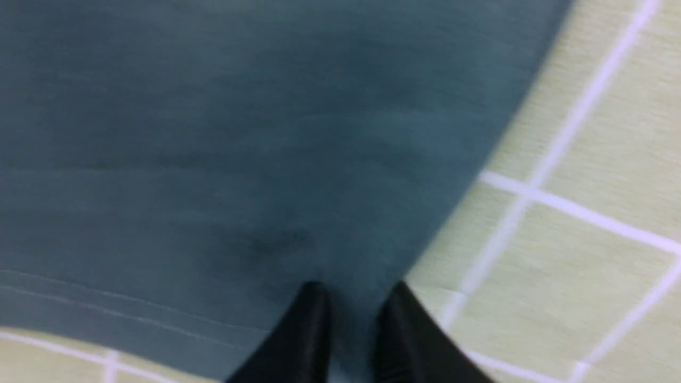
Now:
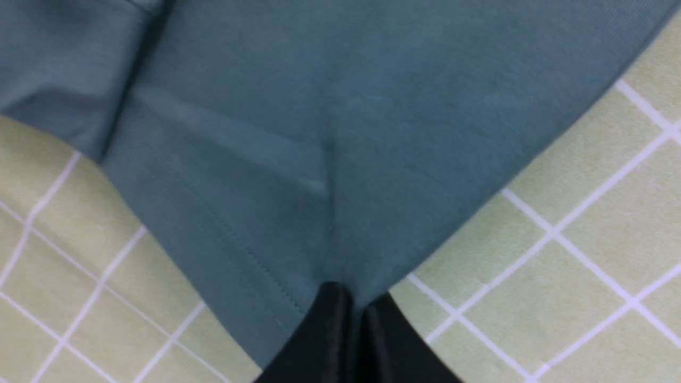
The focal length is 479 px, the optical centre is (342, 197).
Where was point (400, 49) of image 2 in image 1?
out of view
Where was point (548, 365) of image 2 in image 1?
[585, 363]
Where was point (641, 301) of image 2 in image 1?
out of view
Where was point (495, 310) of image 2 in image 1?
[481, 321]
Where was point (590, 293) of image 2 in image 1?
[619, 259]
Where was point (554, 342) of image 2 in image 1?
[583, 335]
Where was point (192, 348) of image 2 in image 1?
out of view
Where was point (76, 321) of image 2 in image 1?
out of view
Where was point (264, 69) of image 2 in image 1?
out of view
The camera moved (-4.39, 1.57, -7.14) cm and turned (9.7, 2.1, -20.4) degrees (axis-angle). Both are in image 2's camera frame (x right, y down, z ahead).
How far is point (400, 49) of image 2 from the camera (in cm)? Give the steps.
Same point in image 1: out of view, so can't triangulate
Estimated depth ≈ 15.7 cm
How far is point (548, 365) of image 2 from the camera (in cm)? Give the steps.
Same point in image 1: (585, 363)
Lens distortion: small
Corrected for the turn = (585, 363) rotated by (-9.7, -2.1, 20.4) degrees = (492, 535)
Parallax in y = 535 - 365 = 170 px
Pixels from centre = 535 - 197 = 338 px
Depth = (focal length × move down - pixels from centre × move ahead) / parallax = (479 × 1.57 - 338 × (-7.14)) / 170 = (752.03 - (-2413.32)) / 170 = 3165.35 / 170 = 18.6 cm
